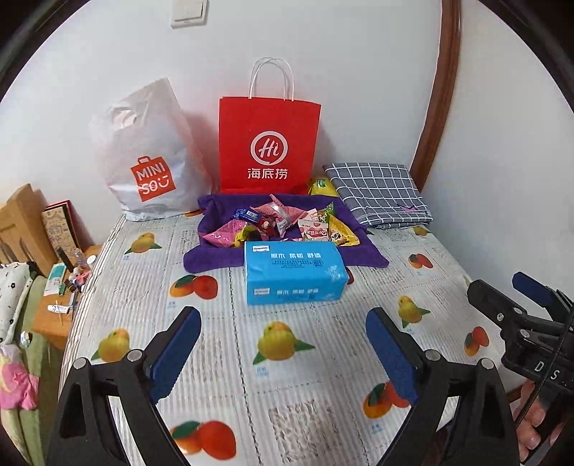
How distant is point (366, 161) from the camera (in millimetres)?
658

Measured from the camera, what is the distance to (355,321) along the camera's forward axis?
0.326 meters

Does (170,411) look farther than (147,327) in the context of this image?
No

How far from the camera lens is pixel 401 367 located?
70 mm

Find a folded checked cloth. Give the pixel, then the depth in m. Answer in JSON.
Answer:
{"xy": [377, 189], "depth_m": 0.617}

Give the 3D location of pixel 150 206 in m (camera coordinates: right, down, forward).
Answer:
(-0.307, -0.099, 0.442)

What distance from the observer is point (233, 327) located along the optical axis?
0.299m

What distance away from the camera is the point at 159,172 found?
407 mm

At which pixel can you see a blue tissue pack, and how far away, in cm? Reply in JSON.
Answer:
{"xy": [294, 272], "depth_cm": 31.7}

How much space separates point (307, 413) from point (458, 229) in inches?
28.67

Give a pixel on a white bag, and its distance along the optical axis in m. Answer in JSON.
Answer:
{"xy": [150, 161], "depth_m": 0.380}

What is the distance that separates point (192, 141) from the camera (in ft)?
1.406

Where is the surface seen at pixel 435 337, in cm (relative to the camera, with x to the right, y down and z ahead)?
(27.3, 15.8, 30.0)

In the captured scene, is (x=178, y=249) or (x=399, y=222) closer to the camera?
(x=178, y=249)

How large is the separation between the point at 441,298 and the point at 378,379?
0.252m

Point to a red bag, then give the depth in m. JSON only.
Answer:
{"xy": [269, 143], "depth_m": 0.458}

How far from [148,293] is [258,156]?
0.371 metres

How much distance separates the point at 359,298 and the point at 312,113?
0.406 metres

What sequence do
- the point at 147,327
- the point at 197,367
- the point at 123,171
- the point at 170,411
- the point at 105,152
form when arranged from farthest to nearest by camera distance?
the point at 123,171 > the point at 105,152 > the point at 147,327 > the point at 197,367 > the point at 170,411

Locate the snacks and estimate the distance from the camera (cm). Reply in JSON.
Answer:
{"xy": [283, 222], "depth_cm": 45.3}

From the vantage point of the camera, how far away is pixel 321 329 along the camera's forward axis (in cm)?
31.3

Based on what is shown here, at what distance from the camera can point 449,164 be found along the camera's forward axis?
56.5cm

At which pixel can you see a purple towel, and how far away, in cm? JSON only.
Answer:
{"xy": [215, 256], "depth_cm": 37.0}
